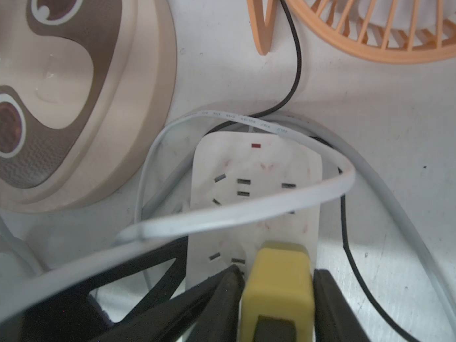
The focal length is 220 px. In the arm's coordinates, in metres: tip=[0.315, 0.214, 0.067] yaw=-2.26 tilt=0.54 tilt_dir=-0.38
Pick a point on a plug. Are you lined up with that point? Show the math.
Plug: pixel (276, 289)
Spot straight below the gripper: (259, 276)
Offset right in the image: about 0.008 m
Offset up in the image: about 0.006 m (measured in the arm's xy plane; from this camera angle, the point appears below the landing spot)
Image right, in the arm's axes = (cos(yaw), sin(yaw)) = (cos(-2.26), sin(-2.26)) = (-0.636, -0.772)
Image up, in the arm's axes = (-sin(yaw), cos(yaw)) = (0.772, -0.636)
Move = offset right * image right + offset up * image up = 0.008 * (-0.636, -0.772) + 0.006 * (0.772, -0.636) = (0.000, -0.010) m
New position = tip + move = (0.315, 0.214) + (0.000, -0.010) = (0.315, 0.204) m
Distance to move = sqrt(0.000^2 + (-0.010)^2) = 0.010 m
Lined up (within 0.02 m)? 0.010 < 0.02, so yes
